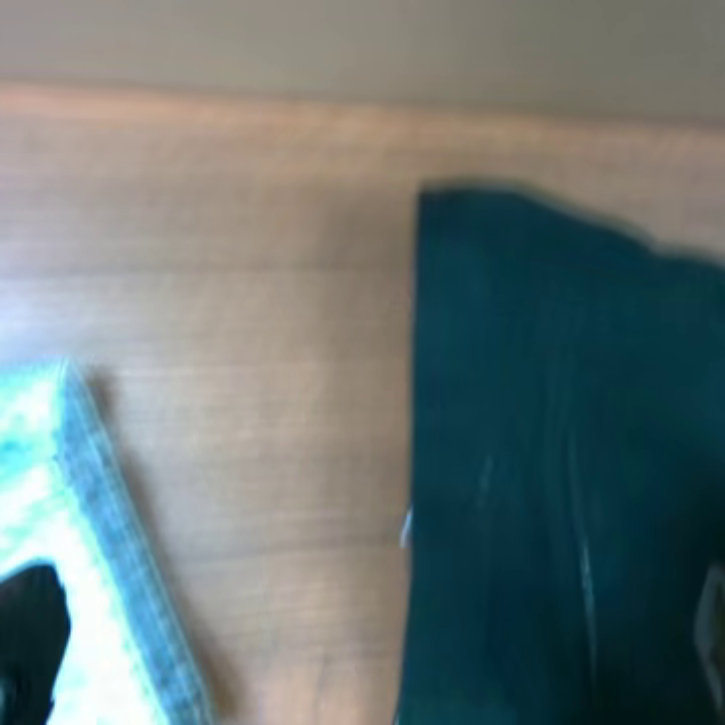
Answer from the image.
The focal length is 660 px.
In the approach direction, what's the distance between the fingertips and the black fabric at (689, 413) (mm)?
221

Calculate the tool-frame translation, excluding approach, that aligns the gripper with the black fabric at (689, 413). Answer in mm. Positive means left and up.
[-156, -99]

